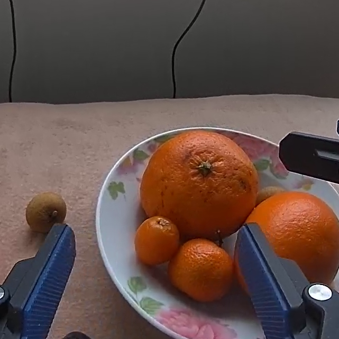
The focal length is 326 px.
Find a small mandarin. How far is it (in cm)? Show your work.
Location: (156, 240)
Endpoints: (134, 247), (179, 233)
Size in the image = √((179 − 134)² + (247 − 233)²) = 47 px
Physical size ≈ 2.5 cm
Depth = focal length × physical size ÷ size in the image = 326 × 2.5 ÷ 47 = 17.3 cm
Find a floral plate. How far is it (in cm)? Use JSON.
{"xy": [200, 328], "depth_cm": 14.2}
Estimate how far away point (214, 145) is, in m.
0.19
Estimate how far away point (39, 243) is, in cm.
19.3
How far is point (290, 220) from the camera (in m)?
0.15
